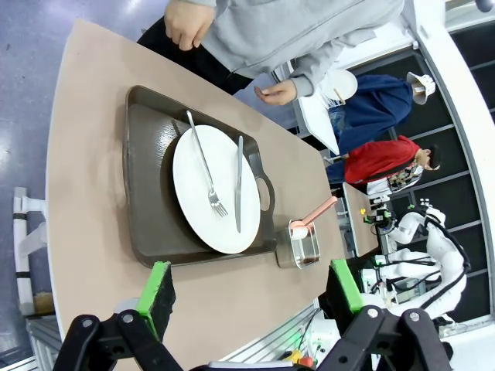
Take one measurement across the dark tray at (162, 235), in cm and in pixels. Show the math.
Actual size ≈ 28.0 cm
Edges: (191, 108), (206, 260)
Size in the image = √((206 - 191)² + (260 - 108)²) = 153 px
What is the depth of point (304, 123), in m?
1.366
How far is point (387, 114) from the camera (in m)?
1.701
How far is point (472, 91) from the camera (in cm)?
351.7
